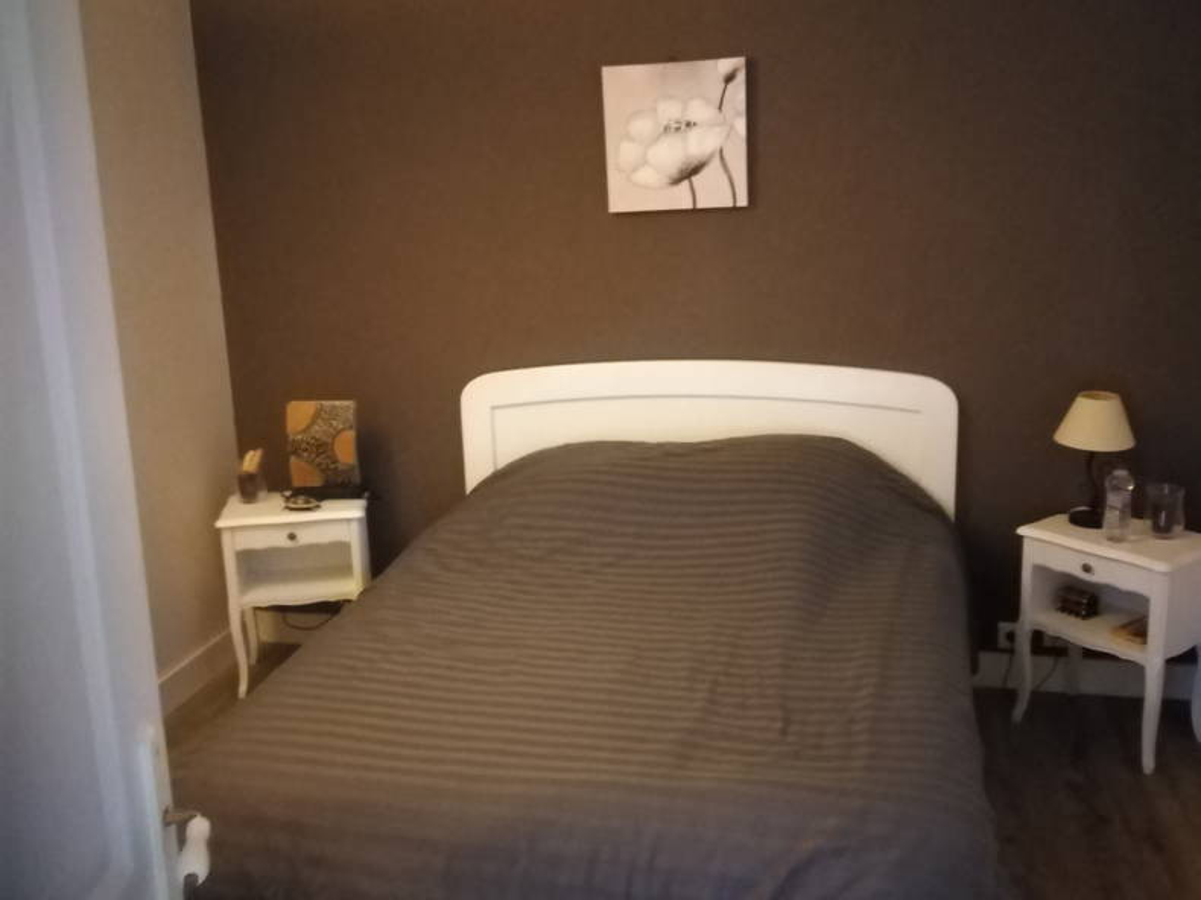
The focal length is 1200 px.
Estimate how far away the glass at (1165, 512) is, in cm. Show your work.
Edge pixels: (1165, 482), (1165, 537)
Physical size ≈ 14.5 cm
Size in pixels = 537 - 482 = 55 px
Depth = focal length × physical size / size in pixels = 1200 × 14.5 / 55 = 316.4 cm
